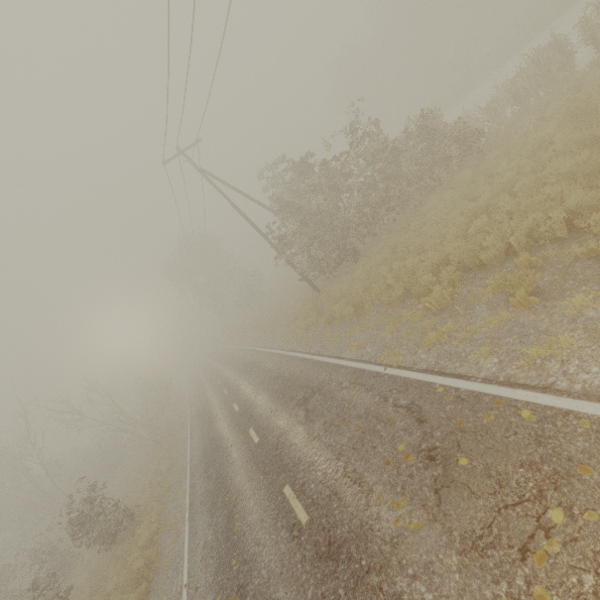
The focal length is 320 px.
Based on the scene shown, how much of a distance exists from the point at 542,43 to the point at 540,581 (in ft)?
107

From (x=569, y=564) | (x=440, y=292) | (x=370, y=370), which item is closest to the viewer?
(x=569, y=564)

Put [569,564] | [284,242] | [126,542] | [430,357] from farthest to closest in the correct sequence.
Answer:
[284,242] > [126,542] > [430,357] > [569,564]

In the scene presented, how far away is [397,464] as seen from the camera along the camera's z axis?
542cm

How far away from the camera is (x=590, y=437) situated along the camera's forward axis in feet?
11.7

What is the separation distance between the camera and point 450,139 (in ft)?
45.5

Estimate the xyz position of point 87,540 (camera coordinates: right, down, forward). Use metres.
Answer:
(-9.50, 10.80, 14.34)

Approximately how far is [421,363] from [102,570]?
17.5 meters

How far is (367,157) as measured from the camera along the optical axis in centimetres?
1476

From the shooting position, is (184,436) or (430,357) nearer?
(430,357)

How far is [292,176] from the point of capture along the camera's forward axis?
61.0 ft

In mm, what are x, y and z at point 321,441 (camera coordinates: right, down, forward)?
(538, 3471, 7744)

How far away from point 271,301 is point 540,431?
107 ft

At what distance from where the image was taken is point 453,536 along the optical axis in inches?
154

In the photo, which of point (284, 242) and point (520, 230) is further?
point (284, 242)

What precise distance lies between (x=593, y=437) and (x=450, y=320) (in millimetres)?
4126

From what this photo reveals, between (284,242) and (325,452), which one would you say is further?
(284,242)

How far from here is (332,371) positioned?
10.3 m
